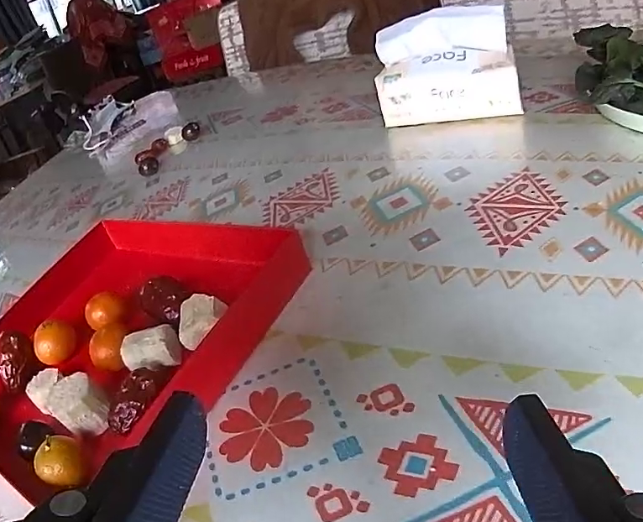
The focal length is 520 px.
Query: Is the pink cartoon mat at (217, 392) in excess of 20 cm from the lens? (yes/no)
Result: I can't tell, because I don't see any pink cartoon mat.
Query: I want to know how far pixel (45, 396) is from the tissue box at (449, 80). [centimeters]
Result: Approximately 43 cm
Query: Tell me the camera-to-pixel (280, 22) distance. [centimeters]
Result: Approximately 102 cm
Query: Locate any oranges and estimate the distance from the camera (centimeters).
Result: (56, 341), 34 cm
